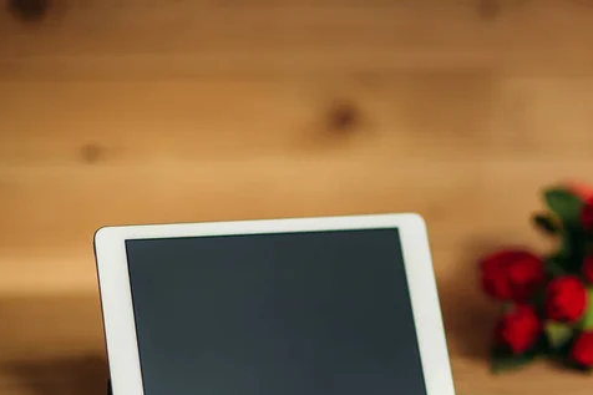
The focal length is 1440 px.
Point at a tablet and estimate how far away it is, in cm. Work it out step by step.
Pixel: (274, 342)
Edge pixels: (107, 339), (444, 342)
Size in pixels = sqrt((444 - 107)**2 + (342 - 339)**2) = 337 px
True size ~ 24.0 cm
Depth = focal length * true size / size in pixels = 1440 * 24.0 / 337 = 102.6 cm
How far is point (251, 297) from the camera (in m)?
1.034
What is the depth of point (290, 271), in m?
1.049
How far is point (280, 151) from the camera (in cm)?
129.8
